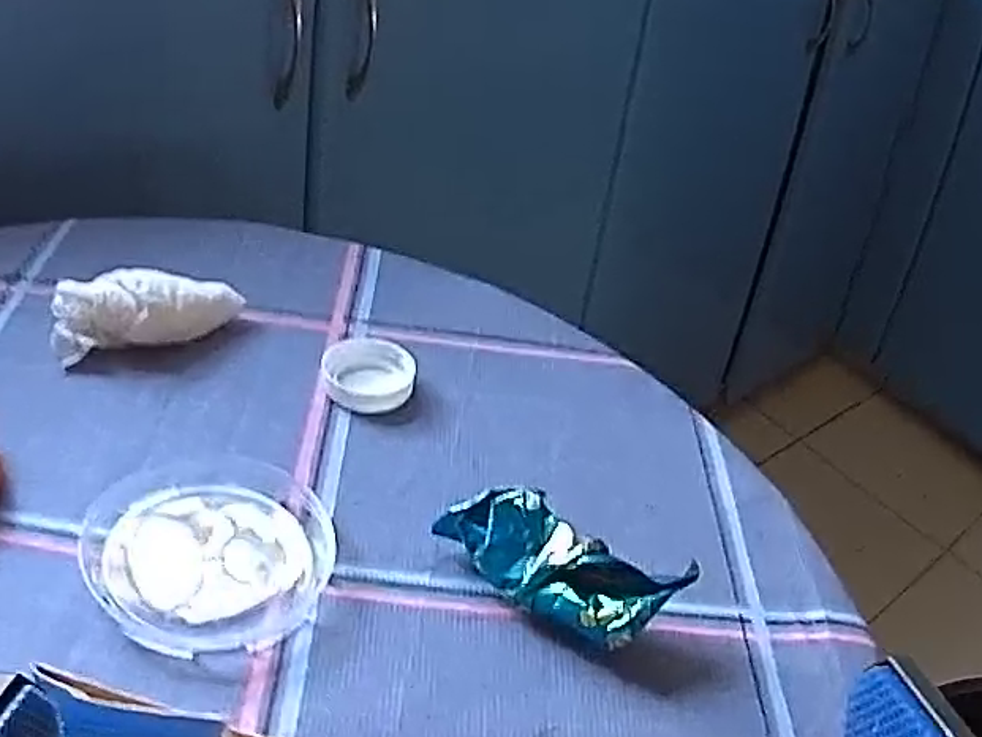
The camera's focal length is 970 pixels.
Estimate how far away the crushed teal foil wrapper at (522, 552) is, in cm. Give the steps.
Real size: about 8.1 cm
Endpoints: (442, 514), (654, 616)
Size in pixels = sqrt((654 - 442)^2 + (616 - 514)^2) = 235 px
Distance = focal length * real size / size in pixels = 970 * 8.1 / 235 = 33.4 cm
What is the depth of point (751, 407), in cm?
152.8
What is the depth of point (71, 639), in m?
0.297
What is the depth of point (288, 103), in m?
0.710
